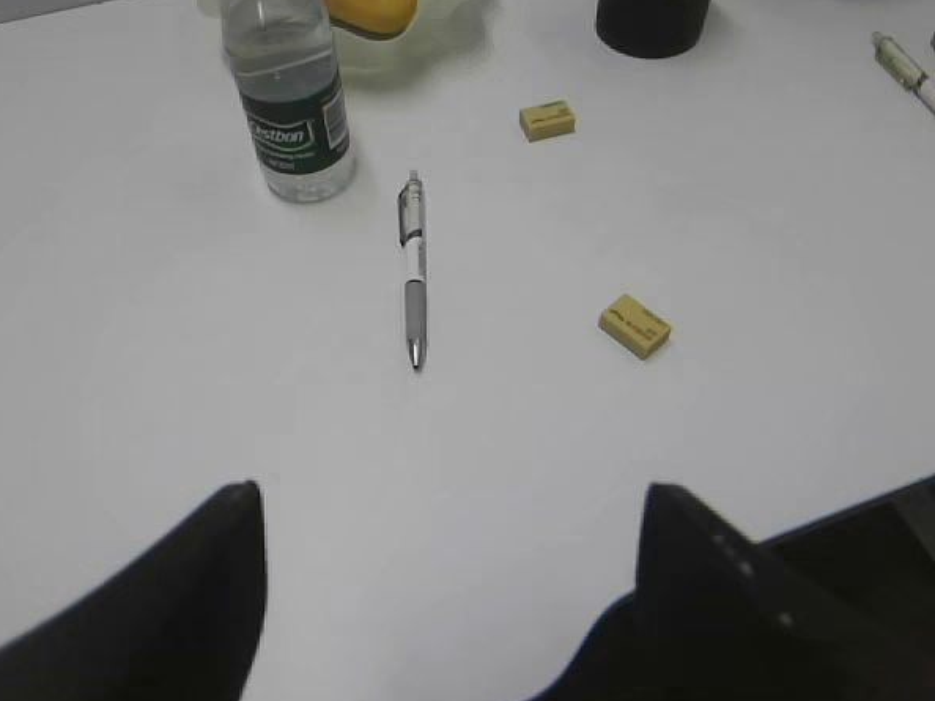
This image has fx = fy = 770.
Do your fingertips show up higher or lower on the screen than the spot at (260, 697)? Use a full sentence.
The fingertips are higher in the photo.
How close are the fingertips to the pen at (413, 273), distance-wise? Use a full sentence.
Measured from the fingertips, the pen at (413, 273) is 327 millimeters away.
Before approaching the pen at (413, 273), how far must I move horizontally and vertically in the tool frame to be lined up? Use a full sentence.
To line the gripper up with the pen at (413, 273) in its own frame, it should move 16 millimeters left and 55 millimeters down.
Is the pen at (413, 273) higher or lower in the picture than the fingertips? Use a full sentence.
In the picture, the pen at (413, 273) appears higher than the fingertips.
